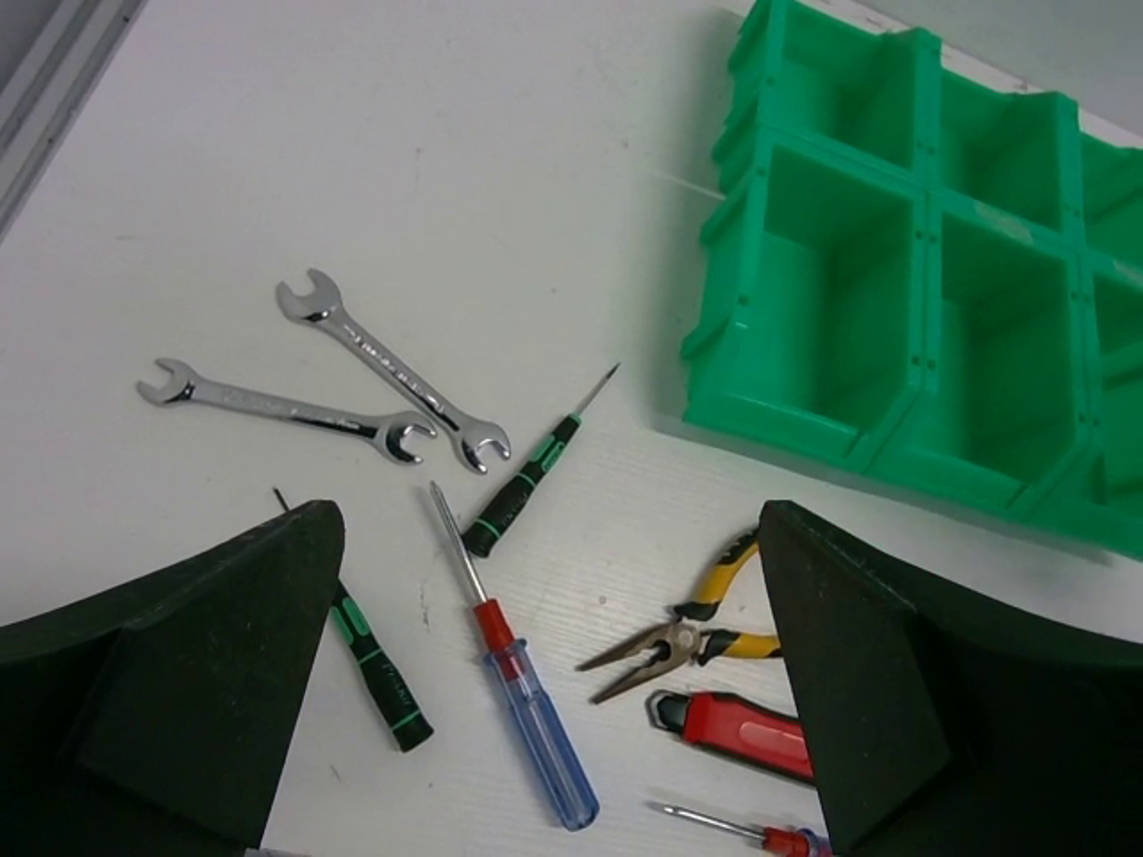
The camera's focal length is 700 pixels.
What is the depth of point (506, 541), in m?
0.378
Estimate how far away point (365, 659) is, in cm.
33.2
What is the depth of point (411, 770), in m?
0.335
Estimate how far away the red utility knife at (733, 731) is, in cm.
37.4
